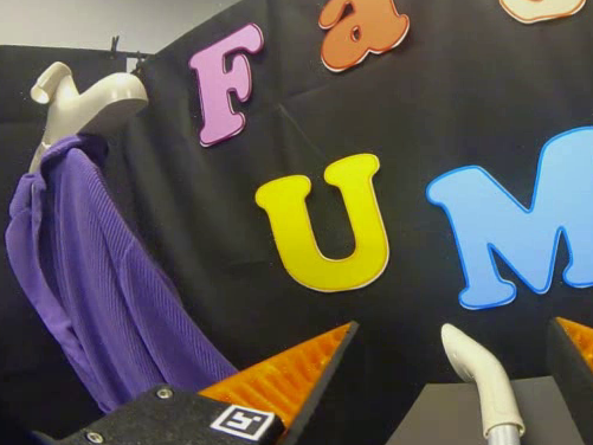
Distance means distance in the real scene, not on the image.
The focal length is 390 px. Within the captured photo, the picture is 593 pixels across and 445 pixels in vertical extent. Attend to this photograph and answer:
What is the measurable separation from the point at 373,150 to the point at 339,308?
0.393 m

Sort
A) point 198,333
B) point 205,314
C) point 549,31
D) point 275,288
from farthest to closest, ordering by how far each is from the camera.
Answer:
point 205,314, point 275,288, point 549,31, point 198,333

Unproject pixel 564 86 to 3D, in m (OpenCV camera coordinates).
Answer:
(0.444, -0.263, 0.505)

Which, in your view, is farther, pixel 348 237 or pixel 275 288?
pixel 275 288

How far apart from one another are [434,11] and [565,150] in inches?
17.59

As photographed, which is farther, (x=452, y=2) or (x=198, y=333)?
(x=452, y=2)

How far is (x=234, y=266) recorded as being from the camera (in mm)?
993

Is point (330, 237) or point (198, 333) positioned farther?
point (330, 237)

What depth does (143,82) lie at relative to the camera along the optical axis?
1247mm

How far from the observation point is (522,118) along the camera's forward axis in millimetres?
563

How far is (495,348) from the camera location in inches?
24.88

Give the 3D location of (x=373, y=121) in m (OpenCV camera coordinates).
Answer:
(0.154, -0.240, 0.770)

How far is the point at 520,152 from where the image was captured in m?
0.572

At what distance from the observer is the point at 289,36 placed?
0.900 m

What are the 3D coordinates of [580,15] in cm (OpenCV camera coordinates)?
(48.5, -43.1, 46.3)

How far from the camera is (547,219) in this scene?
0.548 m

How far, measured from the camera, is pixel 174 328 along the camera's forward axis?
33.4 centimetres

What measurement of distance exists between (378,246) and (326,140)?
287 millimetres

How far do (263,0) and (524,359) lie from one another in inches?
47.42

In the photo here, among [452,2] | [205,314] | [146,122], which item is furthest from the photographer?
[146,122]

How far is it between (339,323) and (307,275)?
0.461ft

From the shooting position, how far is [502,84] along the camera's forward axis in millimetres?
582

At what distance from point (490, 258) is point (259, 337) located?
61.9 centimetres
